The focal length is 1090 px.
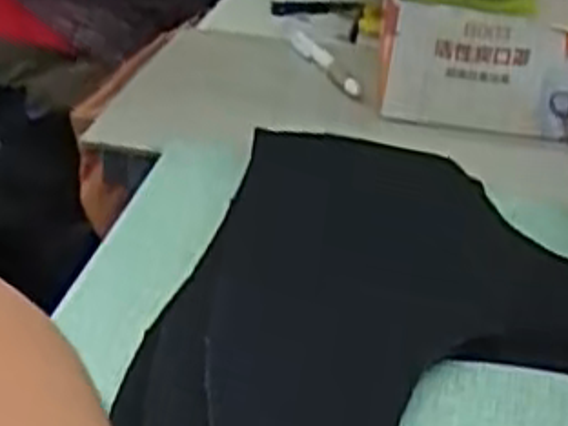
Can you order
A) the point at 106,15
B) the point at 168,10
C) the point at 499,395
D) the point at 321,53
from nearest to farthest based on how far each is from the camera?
1. the point at 499,395
2. the point at 321,53
3. the point at 168,10
4. the point at 106,15

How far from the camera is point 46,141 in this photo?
1.045 metres

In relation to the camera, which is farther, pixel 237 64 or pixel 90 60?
pixel 90 60

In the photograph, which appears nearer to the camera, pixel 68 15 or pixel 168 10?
pixel 168 10

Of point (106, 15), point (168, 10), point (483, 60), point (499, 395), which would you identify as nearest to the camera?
point (499, 395)

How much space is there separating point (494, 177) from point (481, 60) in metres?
0.071

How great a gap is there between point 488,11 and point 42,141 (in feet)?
1.787

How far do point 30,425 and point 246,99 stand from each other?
542 mm

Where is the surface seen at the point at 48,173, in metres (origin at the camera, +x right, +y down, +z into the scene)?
(-0.224, -0.037, 1.045)

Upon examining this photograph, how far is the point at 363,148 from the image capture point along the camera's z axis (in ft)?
1.938

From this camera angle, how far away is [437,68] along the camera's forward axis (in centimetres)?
67.2

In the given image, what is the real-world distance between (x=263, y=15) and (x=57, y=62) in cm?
33.5

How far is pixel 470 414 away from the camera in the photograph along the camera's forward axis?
0.381 m

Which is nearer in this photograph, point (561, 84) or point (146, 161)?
point (146, 161)

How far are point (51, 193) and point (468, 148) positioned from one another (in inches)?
20.78

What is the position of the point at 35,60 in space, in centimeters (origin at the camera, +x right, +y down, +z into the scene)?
(-25.4, -15.5, 112.9)

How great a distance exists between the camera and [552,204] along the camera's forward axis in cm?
58.8

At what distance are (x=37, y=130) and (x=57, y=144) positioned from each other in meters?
0.025

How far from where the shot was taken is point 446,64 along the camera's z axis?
643 mm

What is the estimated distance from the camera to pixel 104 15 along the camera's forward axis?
1015mm

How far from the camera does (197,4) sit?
0.864 m

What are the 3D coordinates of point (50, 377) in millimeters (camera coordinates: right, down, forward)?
(-61, 43, 285)

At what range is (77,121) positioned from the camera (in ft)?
2.366
